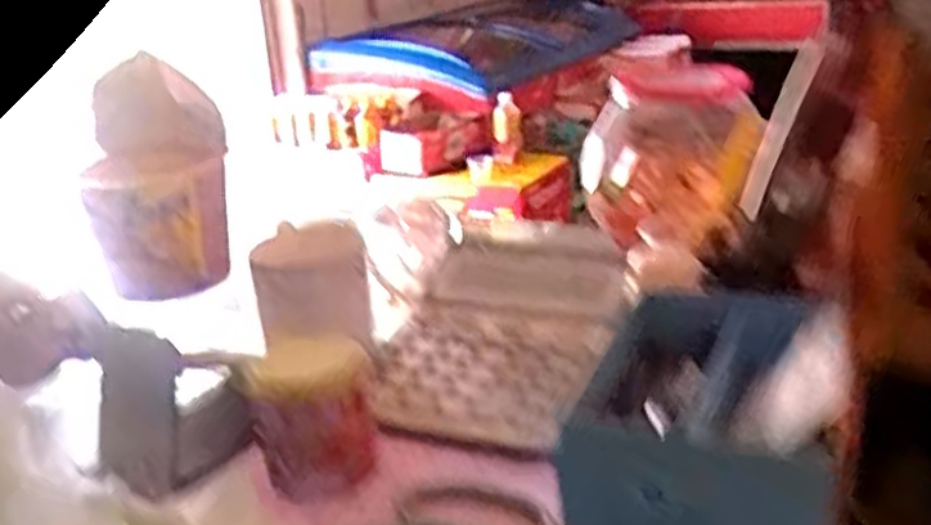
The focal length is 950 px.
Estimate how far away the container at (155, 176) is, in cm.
79.9
